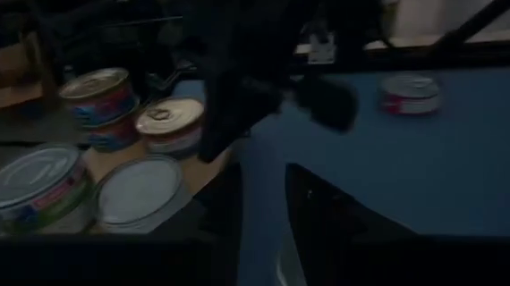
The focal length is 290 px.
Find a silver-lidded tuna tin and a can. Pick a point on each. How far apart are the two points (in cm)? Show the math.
Silver-lidded tuna tin: at (143, 193), depth ≈ 25.2 cm
Can: at (36, 195), depth ≈ 23.0 cm
Gap across the image ≈ 7.9 cm
Depth gap = 25.2 − 23.0 = 2.2 cm
Total distance = √(gap across the image² + depth gap²) = √(7.9² + 2.2²) = 8.2 cm
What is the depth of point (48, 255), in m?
0.035
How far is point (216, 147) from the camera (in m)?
0.255
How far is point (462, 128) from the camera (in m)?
0.371
